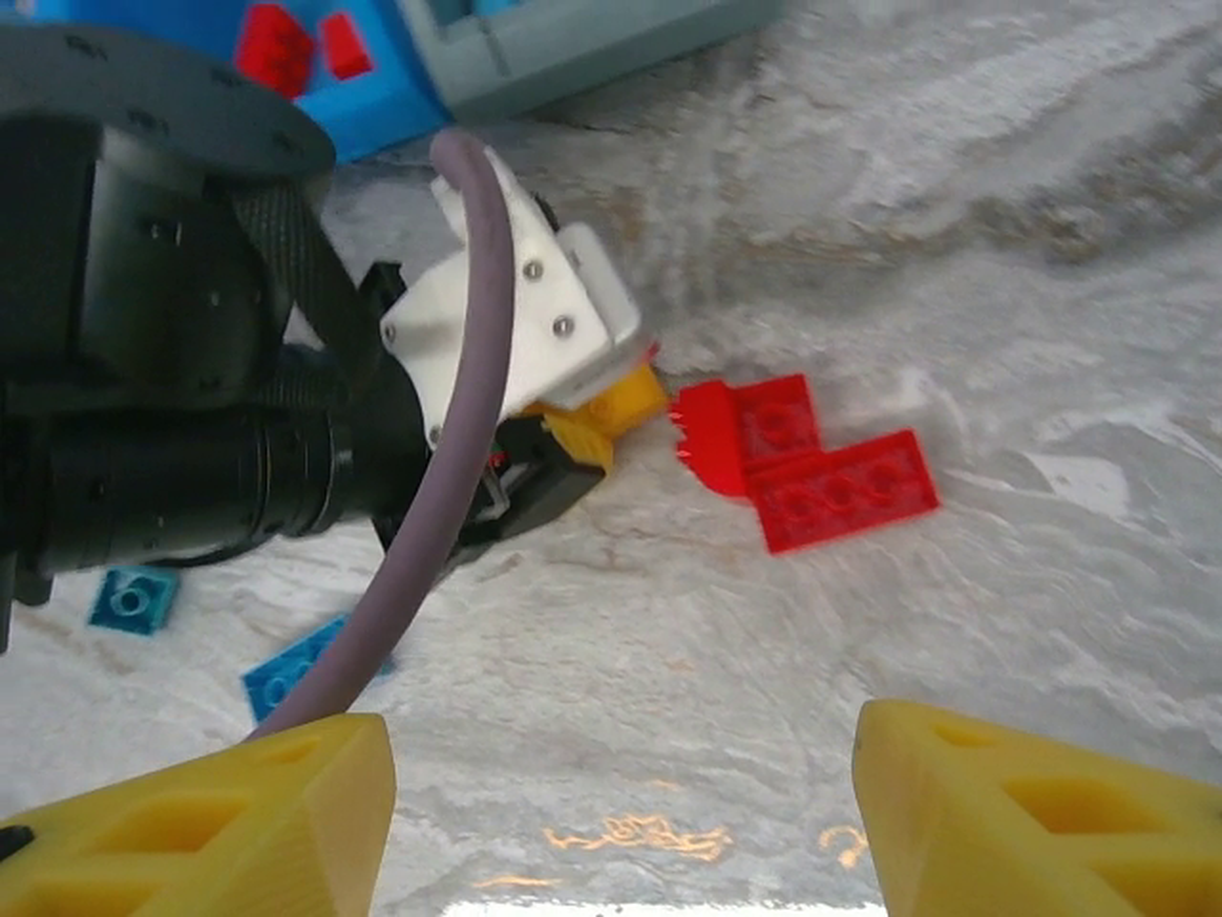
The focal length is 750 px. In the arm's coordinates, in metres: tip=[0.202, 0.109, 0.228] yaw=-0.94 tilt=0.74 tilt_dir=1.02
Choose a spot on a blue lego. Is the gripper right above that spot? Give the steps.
Blue lego: pixel (134, 600)
Where the gripper would land: (805, 668)
Gap right in the image ≈ -0.335 m
Gap up in the image ≈ 0.035 m
Image right, in the arm's axes = (cos(yaw), sin(yaw)) = (cos(-0.94), sin(-0.94)) = (0.590, -0.808)
Image up, in the arm's axes = (-sin(yaw), cos(yaw)) = (0.808, 0.590)
Move = gap right × image right + gap up × image up = -0.335 × (0.590, -0.808) + 0.035 × (0.808, 0.590) = (-0.169, 0.291) m
New position = tip + move = (0.202, 0.109) + (-0.169, 0.291) = (0.033, 0.400) m
Distance to move = √((-0.169)² + 0.291²) = 0.337 m
Lined up (within 0.02 m)? 0.337 ≥ 0.02, so no
